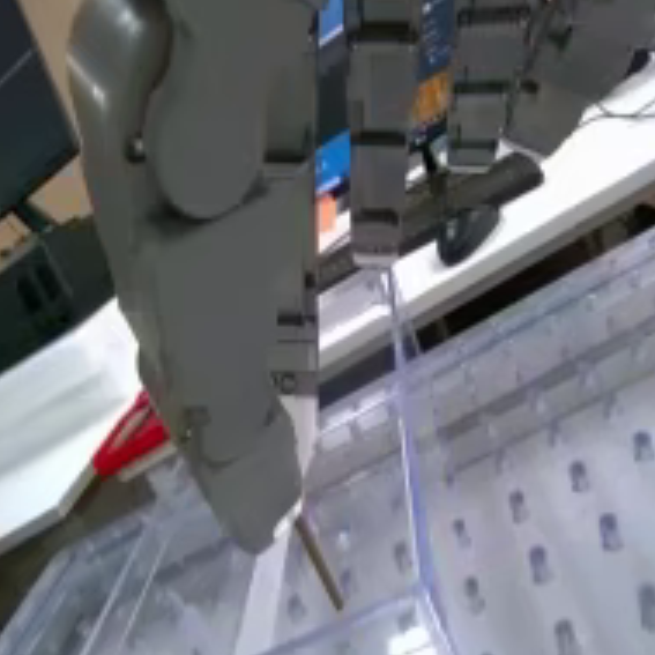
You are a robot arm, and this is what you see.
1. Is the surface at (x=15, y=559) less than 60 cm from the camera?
no
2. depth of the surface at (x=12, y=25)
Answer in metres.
0.934 m
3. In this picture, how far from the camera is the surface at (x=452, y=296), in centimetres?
57.9 cm
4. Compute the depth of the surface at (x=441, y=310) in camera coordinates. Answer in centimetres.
60.0 cm
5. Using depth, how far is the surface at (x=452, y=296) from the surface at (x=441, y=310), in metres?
0.026 m
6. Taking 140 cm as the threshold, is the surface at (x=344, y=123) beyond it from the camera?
no
